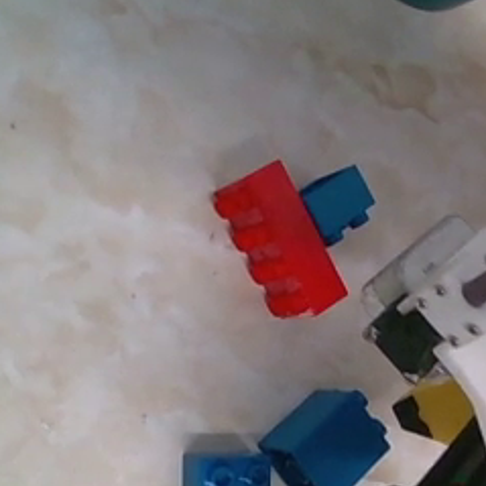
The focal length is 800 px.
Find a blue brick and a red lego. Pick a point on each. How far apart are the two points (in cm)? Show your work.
Blue brick: at (328, 444), depth ≈ 33.1 cm
Red lego: at (265, 212), depth ≈ 32.2 cm
Gap across the image ≈ 9.8 cm
Depth gap = 33.1 − 32.2 = 0.9 cm
Total distance = √(gap across the image² + depth gap²) = √(9.8² + 0.9²) = 9.8 cm
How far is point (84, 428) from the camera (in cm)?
31.1
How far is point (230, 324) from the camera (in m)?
0.345
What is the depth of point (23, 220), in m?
0.304
